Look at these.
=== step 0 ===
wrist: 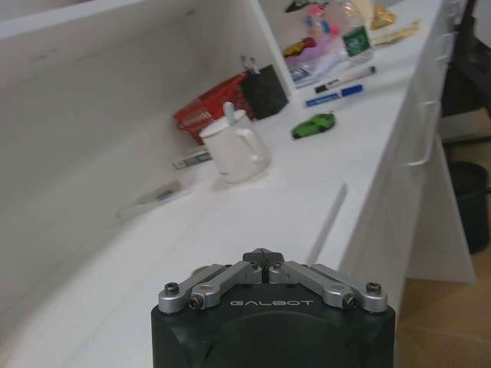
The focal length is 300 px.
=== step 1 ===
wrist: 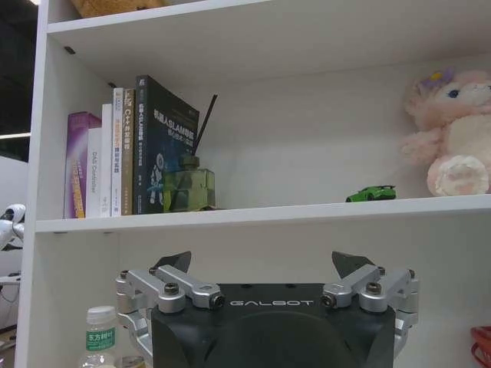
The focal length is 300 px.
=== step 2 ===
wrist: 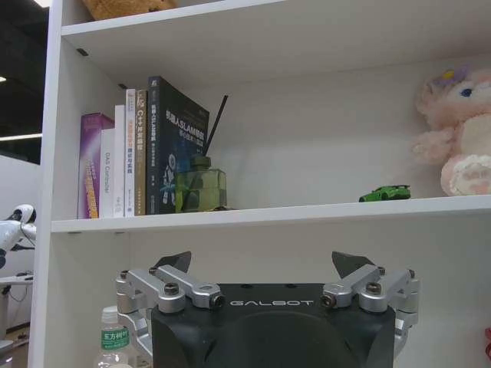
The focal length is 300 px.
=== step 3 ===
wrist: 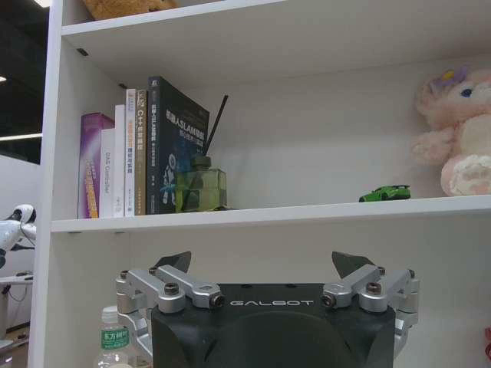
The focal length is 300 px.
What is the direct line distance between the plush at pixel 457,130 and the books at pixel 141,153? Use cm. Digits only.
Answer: 56.8
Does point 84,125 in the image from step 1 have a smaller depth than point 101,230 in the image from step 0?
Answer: Yes
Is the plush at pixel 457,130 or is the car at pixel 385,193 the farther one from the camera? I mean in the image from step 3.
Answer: plush
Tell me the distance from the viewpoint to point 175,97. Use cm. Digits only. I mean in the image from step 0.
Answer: 91.1
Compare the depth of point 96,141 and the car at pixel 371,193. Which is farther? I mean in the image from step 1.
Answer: point 96,141
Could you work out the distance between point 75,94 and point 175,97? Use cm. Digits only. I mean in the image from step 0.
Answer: 29.5
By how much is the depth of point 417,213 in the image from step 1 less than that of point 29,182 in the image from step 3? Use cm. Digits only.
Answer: 351.3
